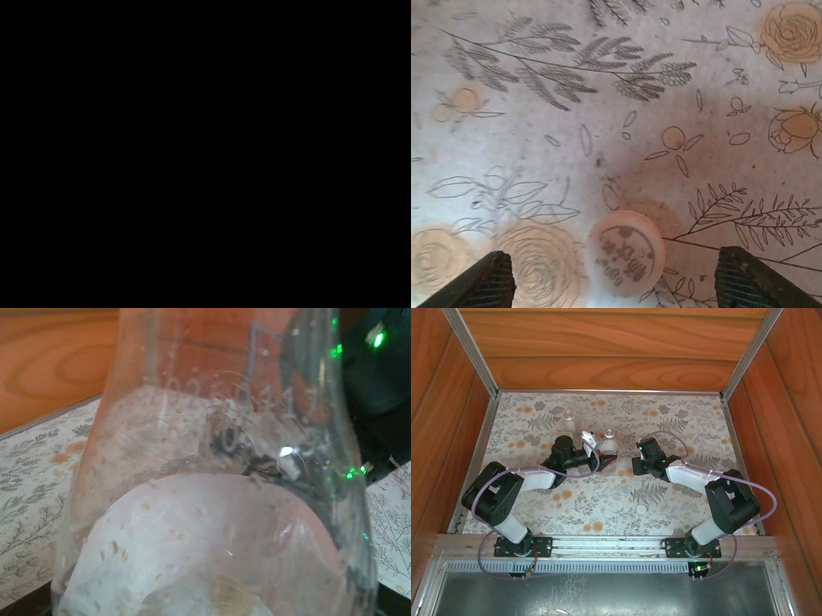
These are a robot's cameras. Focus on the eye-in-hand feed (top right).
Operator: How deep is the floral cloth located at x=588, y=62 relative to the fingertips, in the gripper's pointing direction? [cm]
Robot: 7.6
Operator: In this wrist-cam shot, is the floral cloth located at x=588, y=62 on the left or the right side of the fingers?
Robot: left
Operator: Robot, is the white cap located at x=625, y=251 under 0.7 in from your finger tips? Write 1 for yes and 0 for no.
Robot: 0
